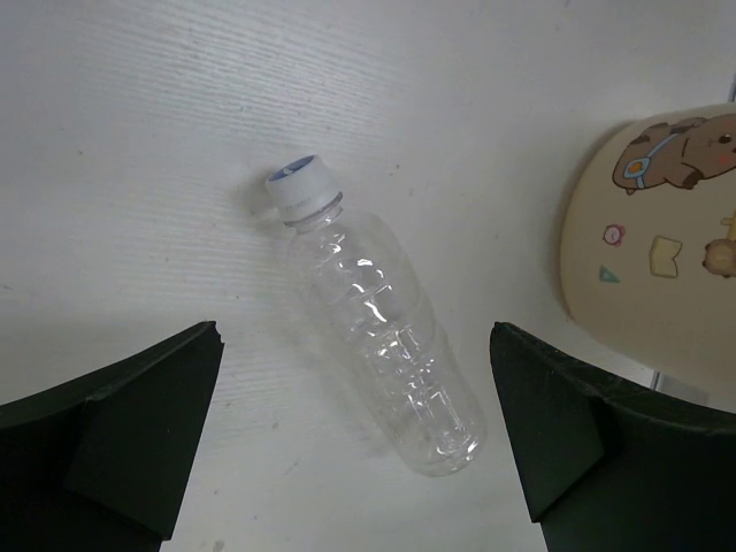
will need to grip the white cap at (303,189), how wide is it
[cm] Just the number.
2.9
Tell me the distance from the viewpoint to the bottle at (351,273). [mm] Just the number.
242
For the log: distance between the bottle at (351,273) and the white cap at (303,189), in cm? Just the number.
5.5
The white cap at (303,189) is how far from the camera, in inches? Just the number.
8.2
